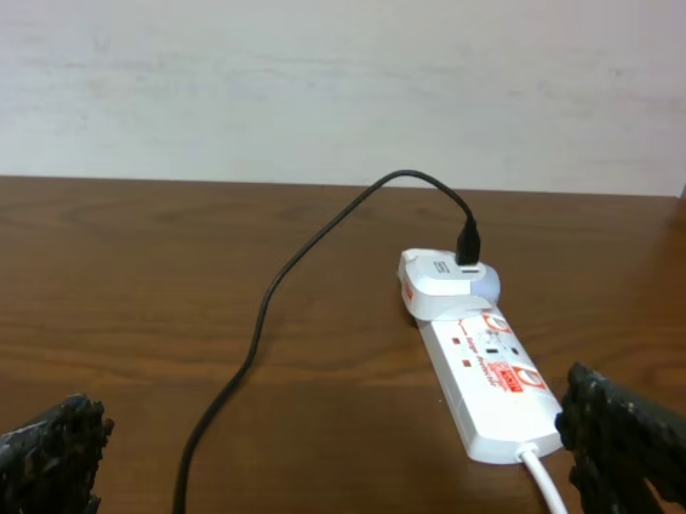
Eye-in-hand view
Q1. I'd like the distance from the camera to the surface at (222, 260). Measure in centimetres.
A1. 44.3 cm

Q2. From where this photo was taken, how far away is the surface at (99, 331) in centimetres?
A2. 34.4 cm

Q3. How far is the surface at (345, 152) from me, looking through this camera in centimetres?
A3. 60.6 cm

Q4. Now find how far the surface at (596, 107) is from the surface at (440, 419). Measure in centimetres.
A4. 49.6 cm

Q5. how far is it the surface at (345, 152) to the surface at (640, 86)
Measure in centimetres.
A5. 37.7 cm

